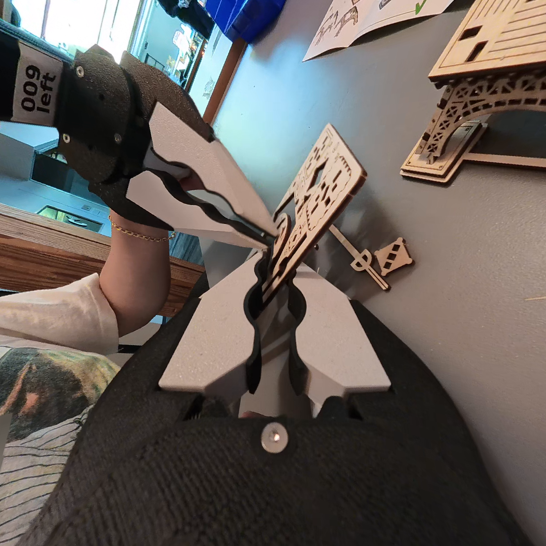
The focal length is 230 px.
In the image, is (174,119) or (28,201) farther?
(28,201)

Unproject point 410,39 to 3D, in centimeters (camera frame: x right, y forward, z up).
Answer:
(8.5, 14.5, 14.4)

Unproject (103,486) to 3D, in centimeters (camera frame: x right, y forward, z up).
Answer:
(-3.1, 4.3, -3.9)

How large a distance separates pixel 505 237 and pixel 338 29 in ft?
0.816

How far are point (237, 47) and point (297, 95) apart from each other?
477 millimetres

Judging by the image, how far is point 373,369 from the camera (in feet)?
0.221

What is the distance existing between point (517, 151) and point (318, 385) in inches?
4.32

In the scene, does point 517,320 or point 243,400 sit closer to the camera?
point 517,320

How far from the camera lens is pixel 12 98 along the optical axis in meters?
0.123

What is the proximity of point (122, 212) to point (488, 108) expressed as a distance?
19.4 cm

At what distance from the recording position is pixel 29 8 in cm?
363.2

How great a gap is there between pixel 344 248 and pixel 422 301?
0.053m

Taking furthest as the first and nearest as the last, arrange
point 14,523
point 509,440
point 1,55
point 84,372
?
point 84,372 > point 14,523 > point 1,55 > point 509,440

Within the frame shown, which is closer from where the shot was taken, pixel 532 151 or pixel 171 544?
pixel 171 544

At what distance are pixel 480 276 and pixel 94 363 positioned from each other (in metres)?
0.308

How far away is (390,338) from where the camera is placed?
0.077 meters

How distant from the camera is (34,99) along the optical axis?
133mm

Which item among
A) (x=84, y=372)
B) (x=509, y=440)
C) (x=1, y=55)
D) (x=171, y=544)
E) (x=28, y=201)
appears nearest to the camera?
(x=171, y=544)

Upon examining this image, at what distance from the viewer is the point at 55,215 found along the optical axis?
390.1cm

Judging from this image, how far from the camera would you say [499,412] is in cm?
7.1

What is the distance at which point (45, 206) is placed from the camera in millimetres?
3880

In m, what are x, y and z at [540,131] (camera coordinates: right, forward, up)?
(0.093, 0.081, 0.049)

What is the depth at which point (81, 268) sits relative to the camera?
0.709 metres
